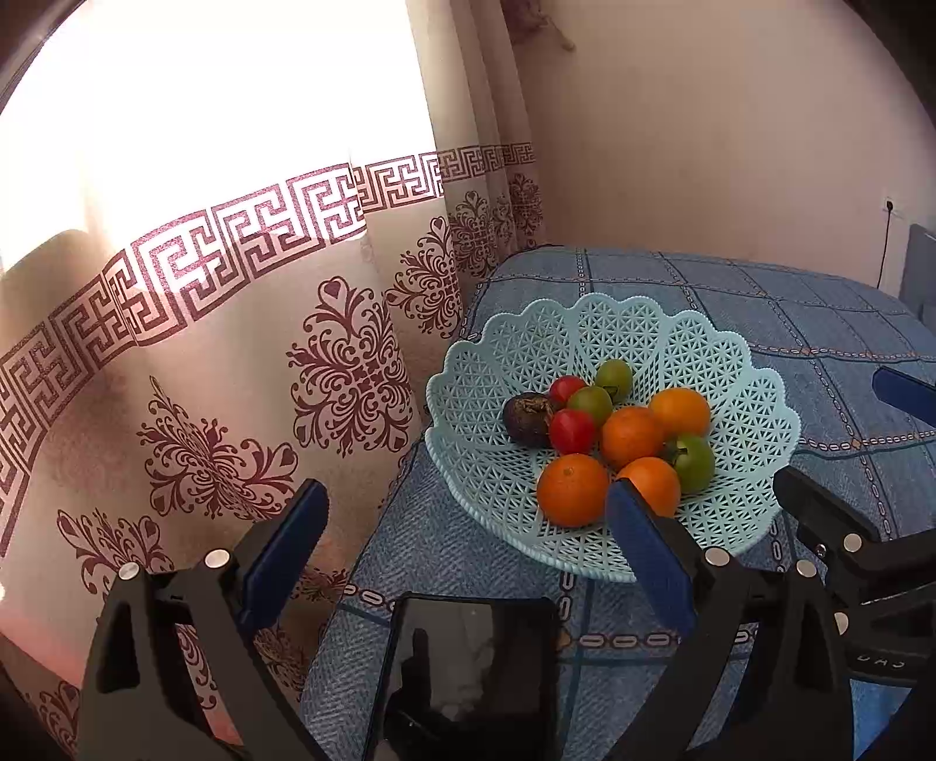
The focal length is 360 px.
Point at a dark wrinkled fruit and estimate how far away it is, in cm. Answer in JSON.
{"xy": [527, 413], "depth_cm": 21.0}
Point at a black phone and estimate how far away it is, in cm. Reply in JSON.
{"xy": [466, 685], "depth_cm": 11.4}
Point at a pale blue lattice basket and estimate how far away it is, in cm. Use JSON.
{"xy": [547, 342], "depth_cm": 26.2}
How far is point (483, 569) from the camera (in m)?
0.165
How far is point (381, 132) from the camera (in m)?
0.274
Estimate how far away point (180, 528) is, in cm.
18.1
